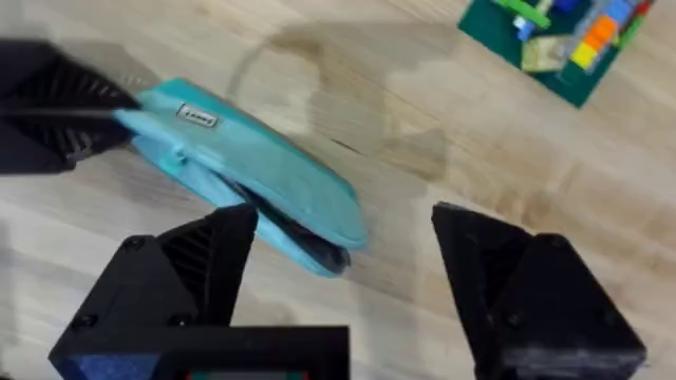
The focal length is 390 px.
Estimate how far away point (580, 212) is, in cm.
43.3
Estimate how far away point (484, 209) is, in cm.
41.9
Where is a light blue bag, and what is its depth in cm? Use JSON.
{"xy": [209, 146], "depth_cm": 28.6}
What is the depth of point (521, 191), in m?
0.418
